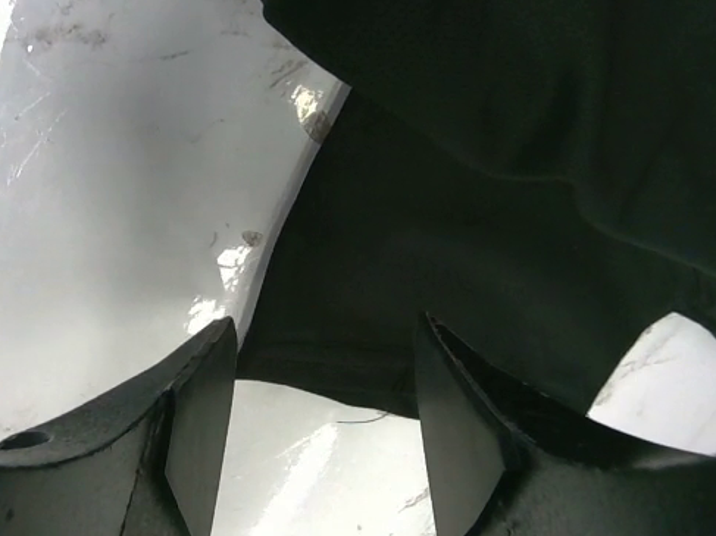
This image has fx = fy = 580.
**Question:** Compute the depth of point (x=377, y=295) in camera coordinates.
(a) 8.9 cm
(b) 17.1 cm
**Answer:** b

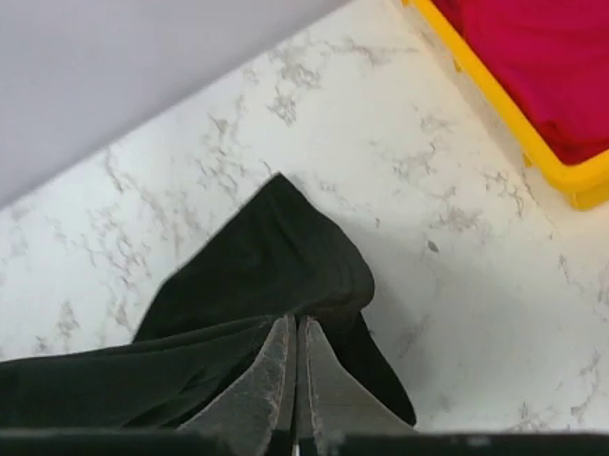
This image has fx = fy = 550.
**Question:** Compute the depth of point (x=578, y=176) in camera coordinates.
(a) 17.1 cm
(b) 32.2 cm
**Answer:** b

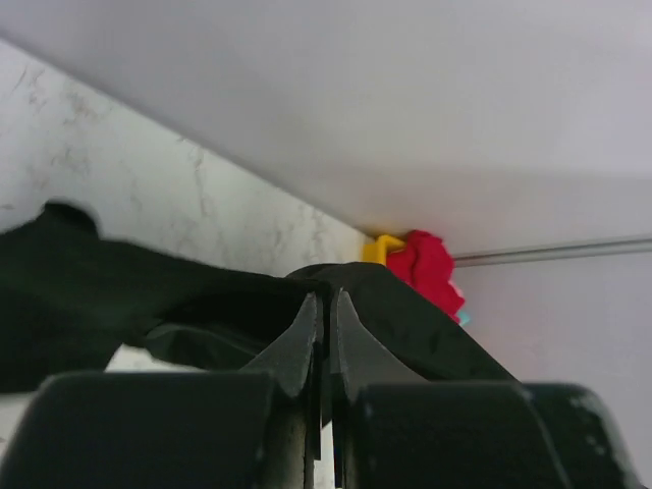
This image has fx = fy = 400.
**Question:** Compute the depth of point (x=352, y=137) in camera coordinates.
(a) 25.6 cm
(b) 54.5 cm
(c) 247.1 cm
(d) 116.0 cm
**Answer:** b

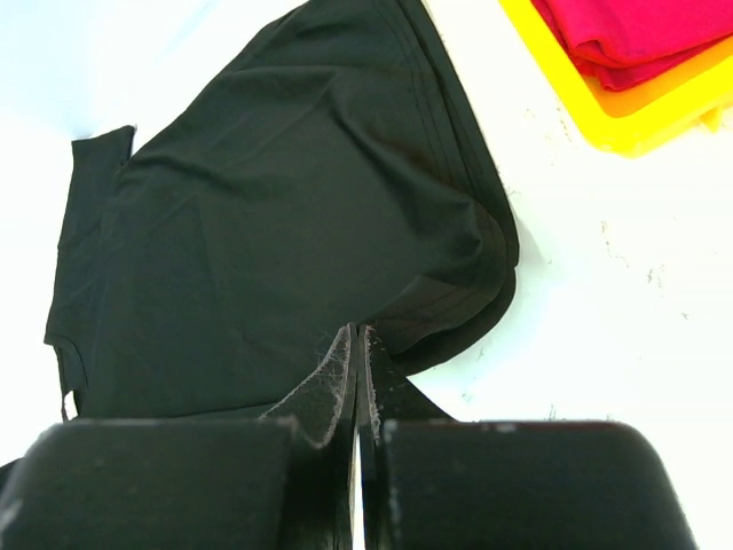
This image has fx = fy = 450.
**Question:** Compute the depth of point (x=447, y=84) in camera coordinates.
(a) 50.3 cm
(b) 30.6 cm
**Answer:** b

